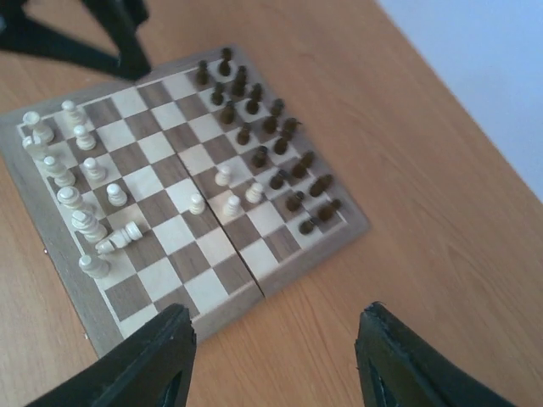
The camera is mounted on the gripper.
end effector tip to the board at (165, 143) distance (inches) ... 11.6
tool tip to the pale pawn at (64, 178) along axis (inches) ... 8.3
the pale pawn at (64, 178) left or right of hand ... left
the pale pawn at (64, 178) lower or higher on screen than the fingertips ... higher
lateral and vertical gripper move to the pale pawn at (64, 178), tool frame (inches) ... 7.7 to the left; 1.6 down
